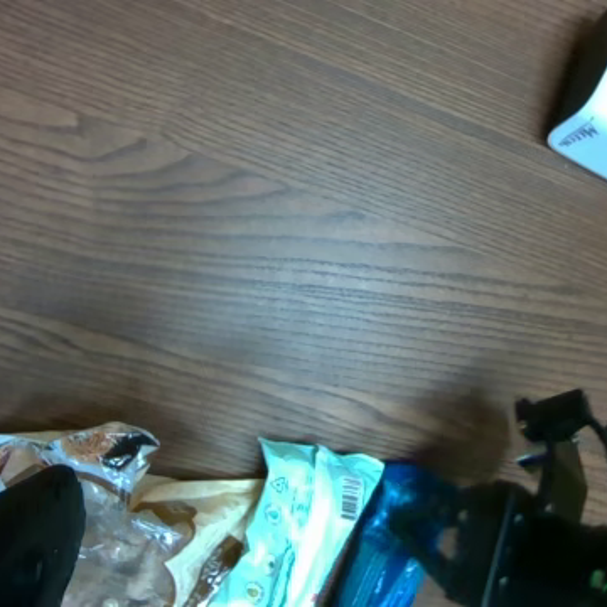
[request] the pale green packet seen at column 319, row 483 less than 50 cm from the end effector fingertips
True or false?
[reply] True.
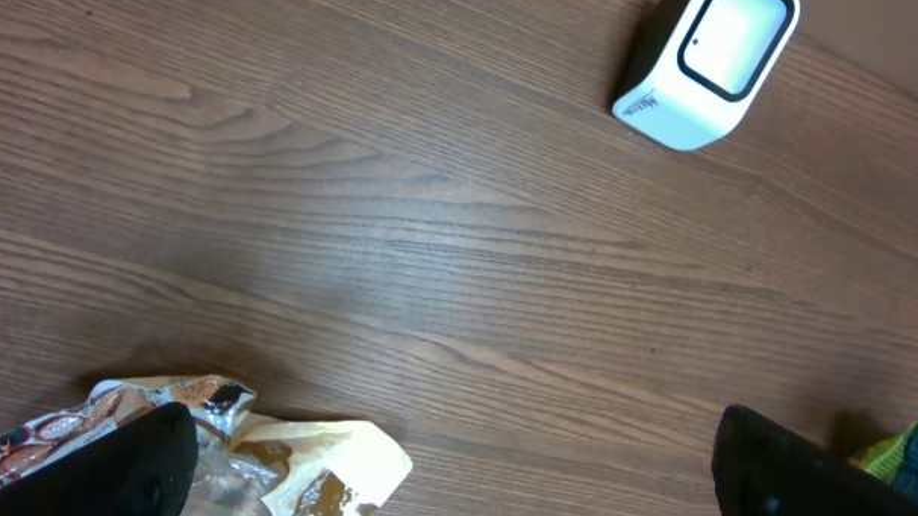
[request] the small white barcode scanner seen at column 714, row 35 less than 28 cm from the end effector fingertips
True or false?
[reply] False.
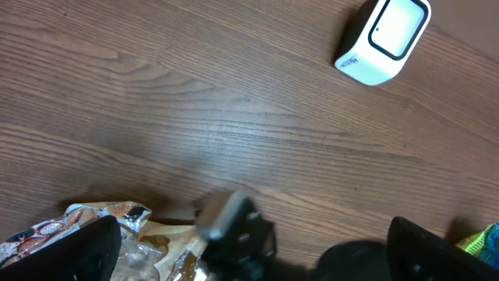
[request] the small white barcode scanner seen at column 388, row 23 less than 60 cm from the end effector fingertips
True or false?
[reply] True.
